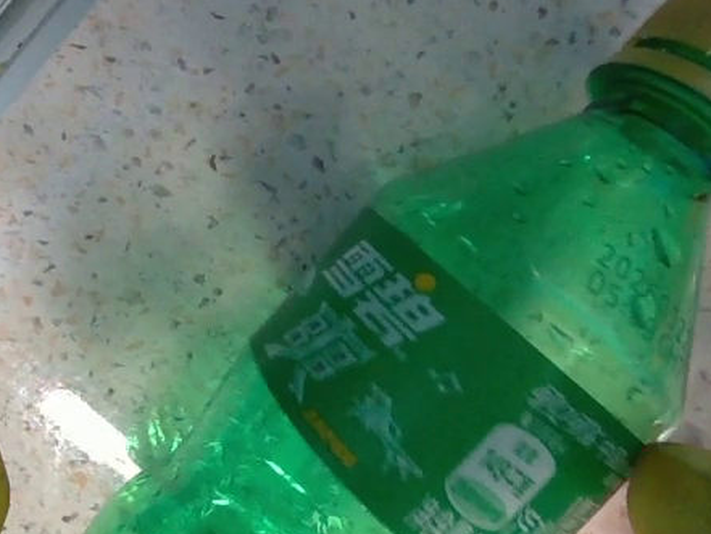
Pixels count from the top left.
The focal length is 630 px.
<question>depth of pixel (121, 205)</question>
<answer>About 130 millimetres</answer>
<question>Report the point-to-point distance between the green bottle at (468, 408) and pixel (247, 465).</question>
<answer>About 34 millimetres</answer>
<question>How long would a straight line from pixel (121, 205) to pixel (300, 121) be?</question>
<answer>About 42 millimetres</answer>
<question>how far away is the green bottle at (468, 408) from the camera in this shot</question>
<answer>About 86 millimetres</answer>
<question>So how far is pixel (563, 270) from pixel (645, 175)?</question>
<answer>About 20 millimetres</answer>
